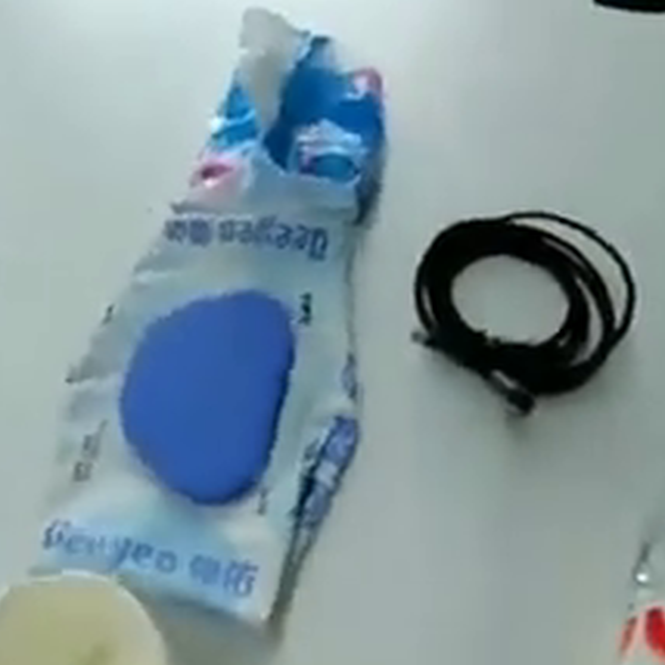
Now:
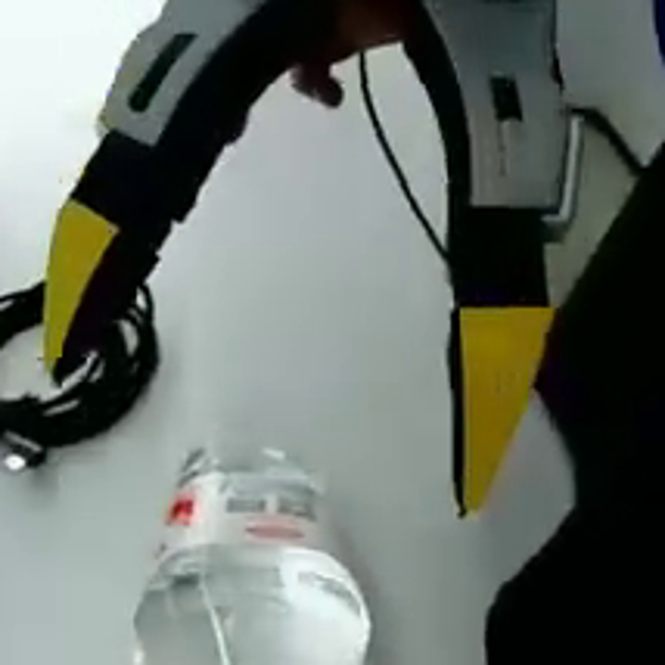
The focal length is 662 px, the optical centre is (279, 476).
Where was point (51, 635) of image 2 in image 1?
[534, 575]
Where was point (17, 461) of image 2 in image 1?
[506, 402]
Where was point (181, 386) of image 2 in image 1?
[646, 360]
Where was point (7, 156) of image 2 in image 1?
[416, 55]
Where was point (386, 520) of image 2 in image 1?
out of view
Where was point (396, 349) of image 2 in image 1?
out of view
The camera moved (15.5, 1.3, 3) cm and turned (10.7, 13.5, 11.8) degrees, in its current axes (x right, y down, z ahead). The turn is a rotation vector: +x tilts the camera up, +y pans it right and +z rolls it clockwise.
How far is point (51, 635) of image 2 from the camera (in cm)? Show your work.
Match in image 1: (534, 575)
Lens distortion: too large to triangulate
Depth by eye ≈ 25.8 cm
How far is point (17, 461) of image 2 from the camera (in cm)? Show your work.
Match in image 1: (506, 402)
Lens distortion: too large to triangulate
Depth by eye ≈ 29.3 cm
